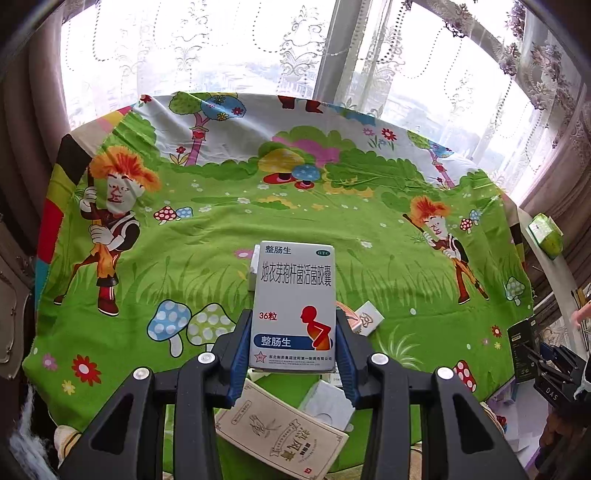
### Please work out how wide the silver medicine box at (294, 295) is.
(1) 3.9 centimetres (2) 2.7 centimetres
1

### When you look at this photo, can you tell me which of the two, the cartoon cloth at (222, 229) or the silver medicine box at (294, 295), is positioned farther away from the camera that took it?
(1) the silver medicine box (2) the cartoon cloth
2

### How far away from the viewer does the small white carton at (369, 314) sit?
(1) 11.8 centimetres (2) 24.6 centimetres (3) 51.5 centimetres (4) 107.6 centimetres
2

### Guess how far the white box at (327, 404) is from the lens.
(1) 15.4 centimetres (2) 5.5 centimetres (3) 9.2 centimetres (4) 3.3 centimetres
1

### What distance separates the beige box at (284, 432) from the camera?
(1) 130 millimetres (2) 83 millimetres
1

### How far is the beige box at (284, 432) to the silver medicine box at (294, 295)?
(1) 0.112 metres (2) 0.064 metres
1

